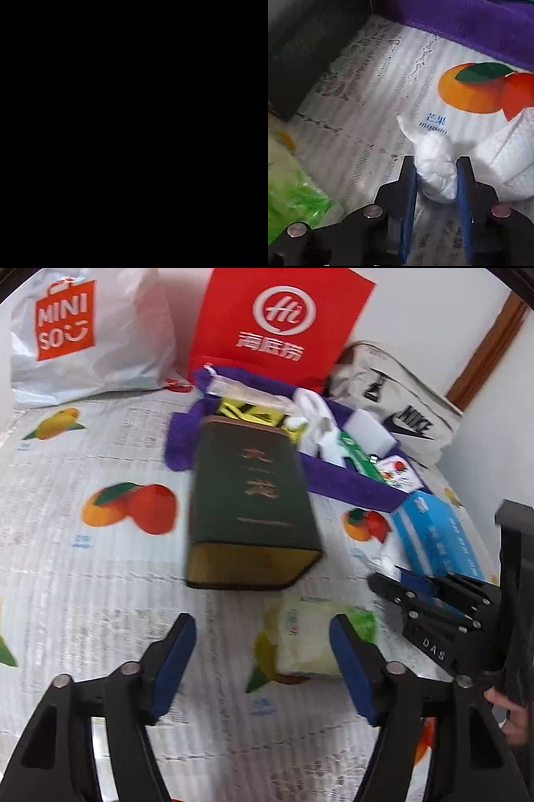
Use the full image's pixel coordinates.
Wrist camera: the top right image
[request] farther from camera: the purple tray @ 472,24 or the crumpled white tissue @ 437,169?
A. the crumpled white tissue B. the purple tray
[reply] B
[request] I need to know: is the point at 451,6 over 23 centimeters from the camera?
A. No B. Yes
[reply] A
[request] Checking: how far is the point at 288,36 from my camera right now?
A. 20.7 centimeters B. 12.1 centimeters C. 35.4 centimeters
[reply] B
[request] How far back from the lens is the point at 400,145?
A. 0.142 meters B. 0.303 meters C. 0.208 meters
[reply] A
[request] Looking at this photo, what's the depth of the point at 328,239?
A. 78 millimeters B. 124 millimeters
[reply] A
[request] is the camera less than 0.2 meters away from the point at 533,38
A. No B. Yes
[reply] B
